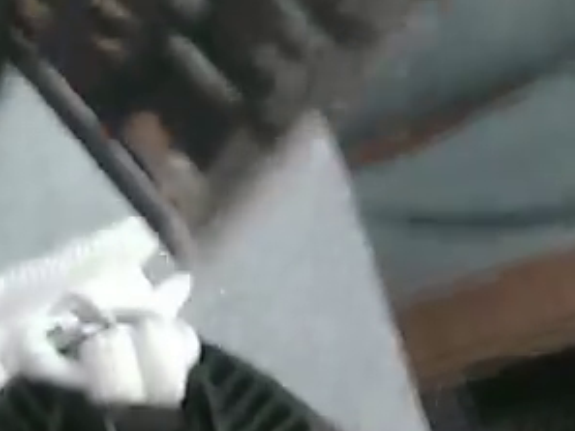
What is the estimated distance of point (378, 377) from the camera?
597 millimetres

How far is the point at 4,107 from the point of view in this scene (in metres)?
0.46

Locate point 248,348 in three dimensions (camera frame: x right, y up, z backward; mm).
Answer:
(-23, -80, -523)

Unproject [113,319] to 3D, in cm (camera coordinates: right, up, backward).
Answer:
(-2.4, -1.4, -11.9)

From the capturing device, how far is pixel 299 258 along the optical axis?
58.6 cm

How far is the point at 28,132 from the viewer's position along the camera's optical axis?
0.47 metres

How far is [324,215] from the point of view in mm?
621

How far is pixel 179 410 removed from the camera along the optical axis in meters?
0.11

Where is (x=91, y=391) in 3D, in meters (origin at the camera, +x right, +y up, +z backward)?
(-0.025, -0.022, -0.110)

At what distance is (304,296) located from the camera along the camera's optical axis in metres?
0.58

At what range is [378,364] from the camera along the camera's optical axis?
603 millimetres

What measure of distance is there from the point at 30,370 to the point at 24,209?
35.0 cm

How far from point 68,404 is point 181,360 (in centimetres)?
1.6

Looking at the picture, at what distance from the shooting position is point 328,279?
0.60 metres
